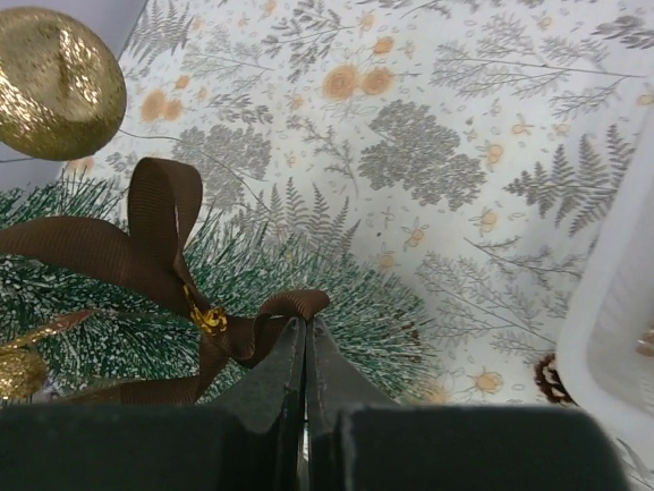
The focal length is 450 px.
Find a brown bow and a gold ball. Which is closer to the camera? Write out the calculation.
Brown bow: pixel (170, 251), depth ≈ 16.3 cm
Gold ball: pixel (45, 81), depth ≈ 10.6 cm
Comparison: 10.6 < 16.3
Answer: gold ball
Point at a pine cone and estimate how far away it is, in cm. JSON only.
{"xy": [549, 382], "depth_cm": 30.5}
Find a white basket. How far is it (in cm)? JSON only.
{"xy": [622, 337], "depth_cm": 30.8}
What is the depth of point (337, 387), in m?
0.086
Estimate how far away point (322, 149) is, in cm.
45.9
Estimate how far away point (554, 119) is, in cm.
35.9
